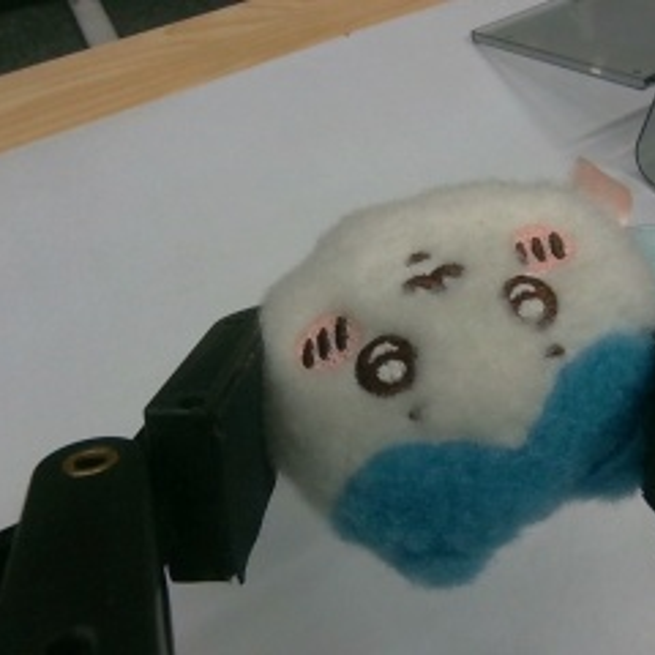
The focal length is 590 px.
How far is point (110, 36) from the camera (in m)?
1.373
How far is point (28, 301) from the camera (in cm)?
24.2
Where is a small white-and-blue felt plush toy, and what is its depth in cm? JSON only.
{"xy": [459, 320], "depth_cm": 7.1}
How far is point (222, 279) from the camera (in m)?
0.249
